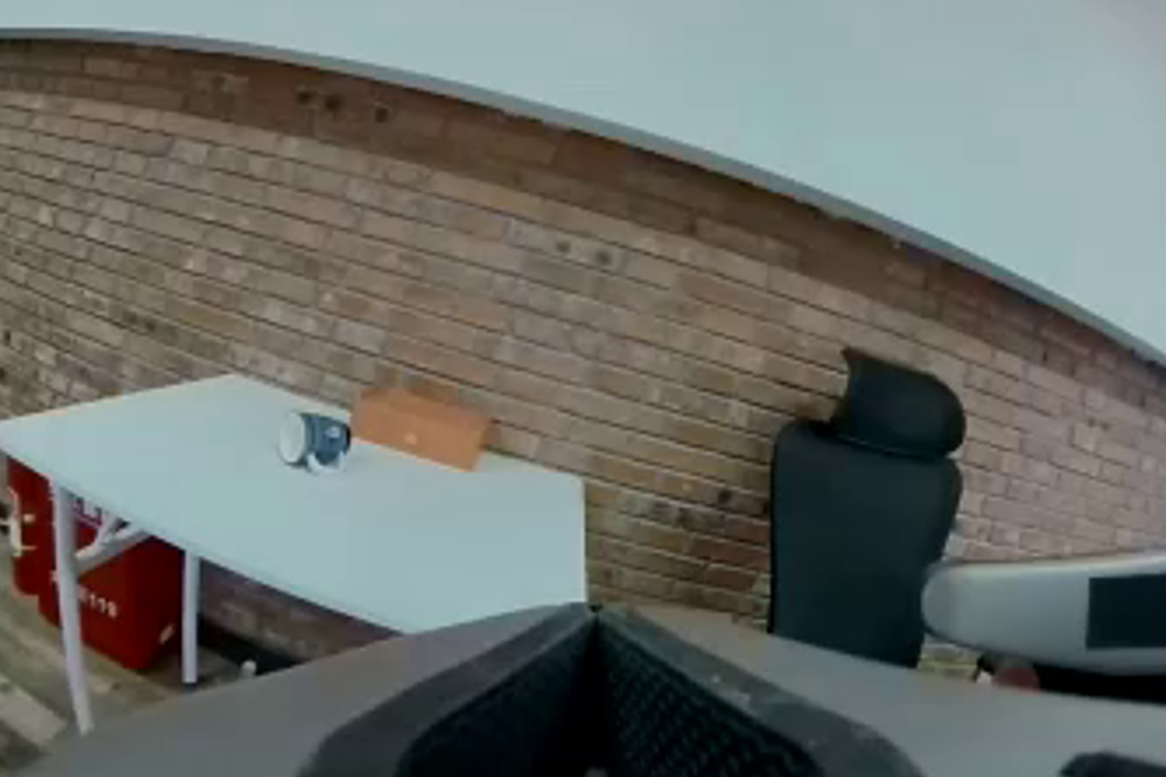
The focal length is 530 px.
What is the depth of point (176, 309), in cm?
102.5
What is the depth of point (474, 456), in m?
0.91
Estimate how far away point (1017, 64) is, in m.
0.85
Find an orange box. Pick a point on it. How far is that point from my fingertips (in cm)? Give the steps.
Where the fingertips would meet: pixel (613, 597), depth ≈ 11.0 cm
Orange box: pixel (397, 418), depth ≈ 90.4 cm
Ahead = object depth - fingertip depth = 90.4 - 11.0 = 79.4 cm
Right of the fingertips ≈ -32.6 cm
Down from the fingertips ≈ 5.9 cm
Straight-line distance = sqrt(ahead^2 + right^2 + down^2) = sqrt(79.4^2 + (-32.6)^2 + 5.9^2) = 86.0 cm
